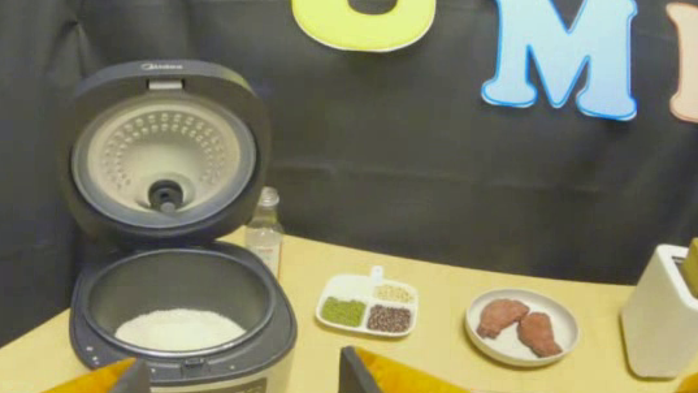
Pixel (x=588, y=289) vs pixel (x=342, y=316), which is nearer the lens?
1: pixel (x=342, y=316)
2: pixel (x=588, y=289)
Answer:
1
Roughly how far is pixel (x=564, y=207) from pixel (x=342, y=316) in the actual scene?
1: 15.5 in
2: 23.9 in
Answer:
2
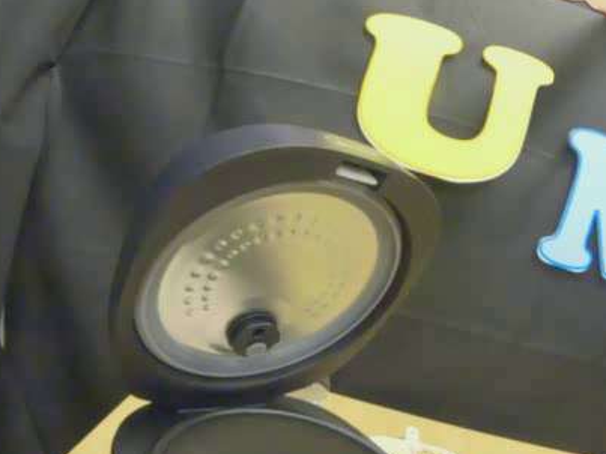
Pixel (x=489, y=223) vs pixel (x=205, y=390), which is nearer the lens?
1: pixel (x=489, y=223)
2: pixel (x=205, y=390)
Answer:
2
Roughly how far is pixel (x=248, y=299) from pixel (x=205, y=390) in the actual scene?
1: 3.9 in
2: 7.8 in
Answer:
1
